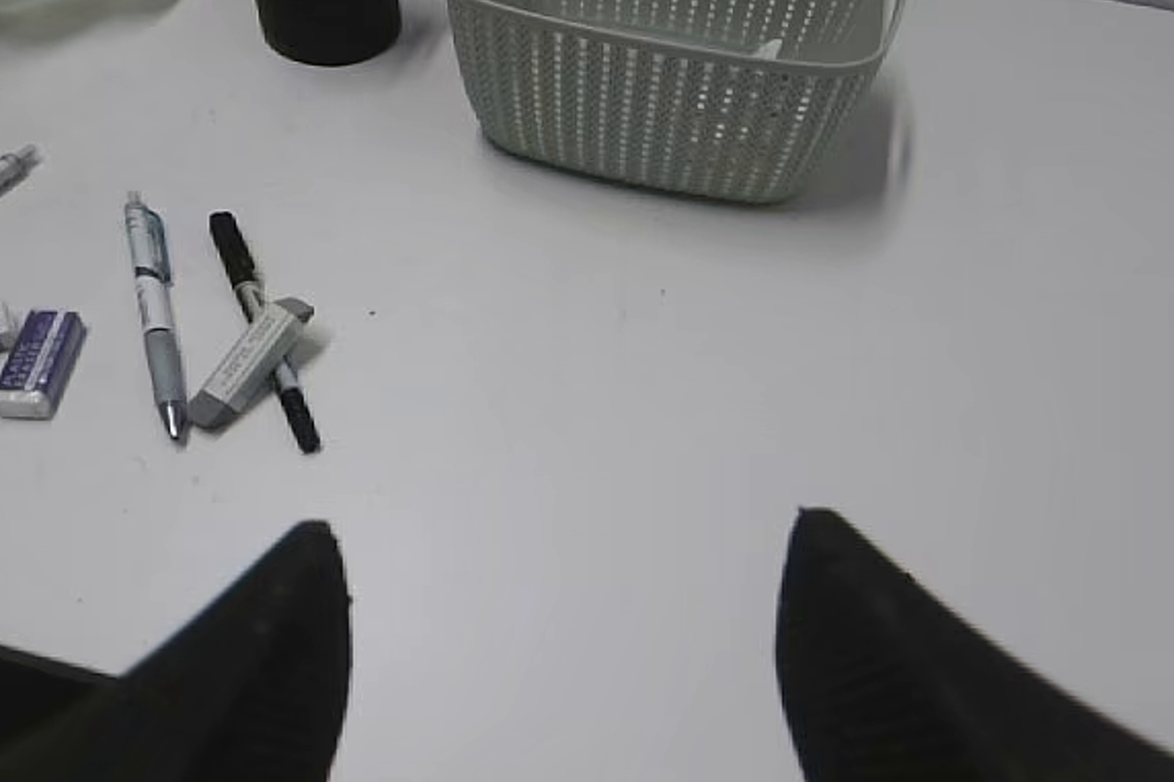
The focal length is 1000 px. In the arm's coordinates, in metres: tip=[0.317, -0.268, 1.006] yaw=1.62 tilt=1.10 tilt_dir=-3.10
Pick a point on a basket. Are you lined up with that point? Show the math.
Basket: at (674, 60)
Where the gripper would land, going straight down: below the picture
Gap right in the picture ≈ 0.050 m
Gap up in the picture ≈ 0.312 m
Picture right, in the arm's axes = (cos(yaw), sin(yaw)) = (cos(1.62), sin(1.62)) = (-0.049, 0.999)
Picture up, in the arm's axes = (-sin(yaw), cos(yaw)) = (-0.999, -0.049)
Move = gap right * picture right + gap up * picture up = 0.050 * (-0.049, 0.999) + 0.312 * (-0.999, -0.049) = (-0.314, 0.035) m
Goal = tip + move = (0.317, -0.268) + (-0.314, 0.035) = (0.003, -0.233) m
Length of the move = sqrt((-0.314)^2 + 0.035^2) = 0.316 m
Lined up (within 0.02 m)? 0.316 >= 0.02, so no
